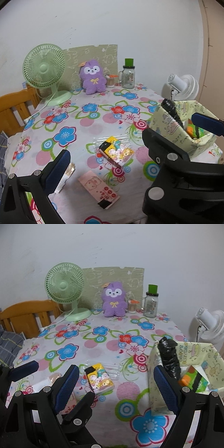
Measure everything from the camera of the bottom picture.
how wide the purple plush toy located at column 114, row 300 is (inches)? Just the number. 5.0
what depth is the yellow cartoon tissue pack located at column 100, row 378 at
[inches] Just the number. 9.9
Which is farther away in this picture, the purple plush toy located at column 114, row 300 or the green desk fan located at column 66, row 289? purple plush toy
